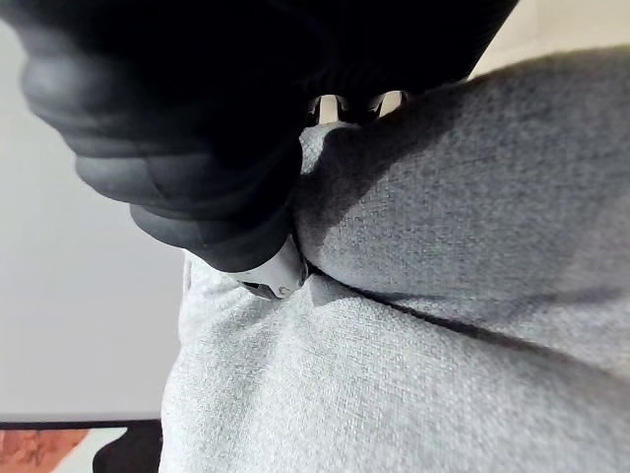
> How much distance separates the camera from point (x=352, y=455) (cm)?
6.6
> Please tell me the depth of point (x=530, y=197) as seen from the camera. Give it in cm.
6.1
> How far does the camera sit from point (x=420, y=352) (cm)?
6.8
> Next: point (x=581, y=323) or point (x=219, y=299), which is closer to the camera?
point (x=581, y=323)
> is point (x=571, y=248) further away than 10 cm from cam
(yes/no)
No
> Point (x=420, y=352) to point (x=219, y=299), how far (cm)?
8.1
> I'd like the distance from the camera to point (x=140, y=129). Give it in cm.
4.8
